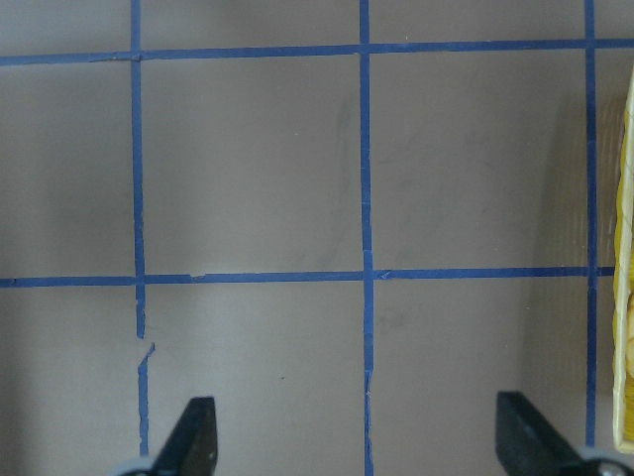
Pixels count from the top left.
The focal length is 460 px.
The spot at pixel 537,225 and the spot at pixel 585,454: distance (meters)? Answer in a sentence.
The actual distance between the spot at pixel 537,225 and the spot at pixel 585,454 is close to 0.250 m.
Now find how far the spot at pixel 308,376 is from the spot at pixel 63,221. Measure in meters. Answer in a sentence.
The spot at pixel 308,376 lies at a distance from the spot at pixel 63,221 of about 0.307 m.
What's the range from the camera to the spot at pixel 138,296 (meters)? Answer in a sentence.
The camera depth at the spot at pixel 138,296 is 0.488 m.
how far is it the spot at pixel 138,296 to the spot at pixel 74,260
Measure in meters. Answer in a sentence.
The actual distance between the spot at pixel 138,296 and the spot at pixel 74,260 is close to 0.077 m.
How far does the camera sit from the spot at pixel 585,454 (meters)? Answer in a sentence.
By my estimate, the spot at pixel 585,454 is 0.486 m from the camera.
